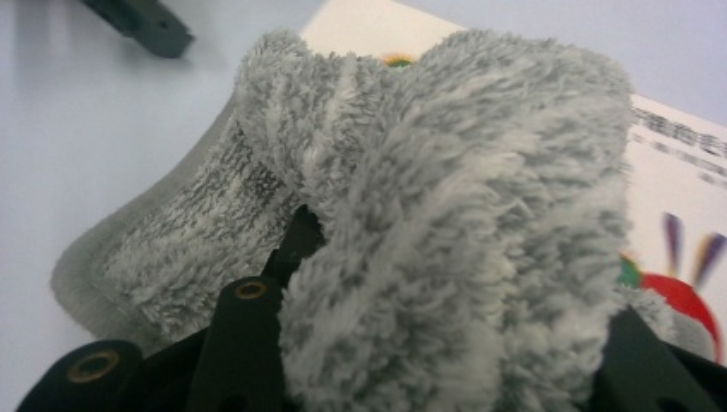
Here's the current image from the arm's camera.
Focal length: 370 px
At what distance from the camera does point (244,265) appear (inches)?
4.2
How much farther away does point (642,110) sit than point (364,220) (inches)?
2.8
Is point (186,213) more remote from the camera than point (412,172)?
Yes
